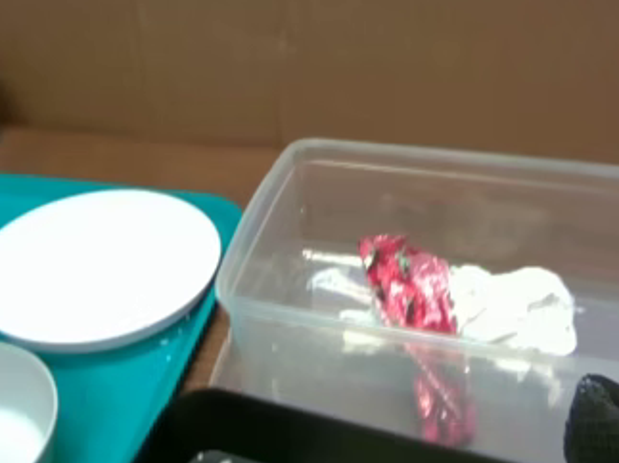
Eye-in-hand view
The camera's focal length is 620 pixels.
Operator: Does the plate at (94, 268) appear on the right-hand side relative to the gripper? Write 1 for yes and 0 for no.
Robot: 0
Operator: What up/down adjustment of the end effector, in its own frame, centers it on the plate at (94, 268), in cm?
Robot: down by 19.2 centimeters
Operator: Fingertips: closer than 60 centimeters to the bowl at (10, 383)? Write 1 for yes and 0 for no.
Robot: 1
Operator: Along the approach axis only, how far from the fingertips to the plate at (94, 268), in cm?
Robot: 33.7 centimeters
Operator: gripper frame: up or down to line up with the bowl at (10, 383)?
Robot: down
